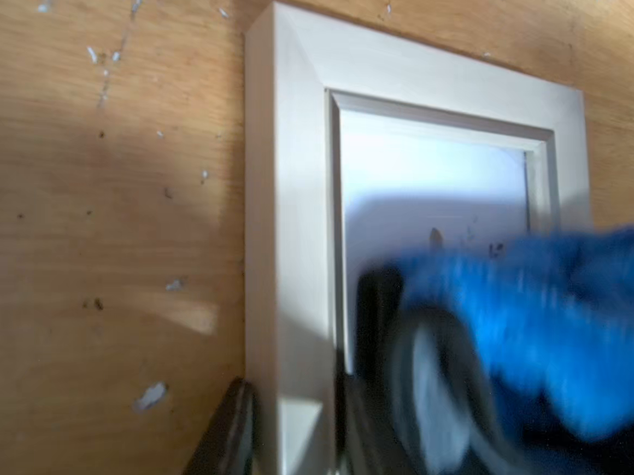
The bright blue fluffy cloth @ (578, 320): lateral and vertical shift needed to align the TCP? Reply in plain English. The planar move that aligns the end effector with the bright blue fluffy cloth @ (578, 320) is 7.3 cm right and 1.8 cm up.
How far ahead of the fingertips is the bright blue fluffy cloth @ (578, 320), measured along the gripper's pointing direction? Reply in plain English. The approach-axis offset between the TCP and the bright blue fluffy cloth @ (578, 320) is 0.5 cm.
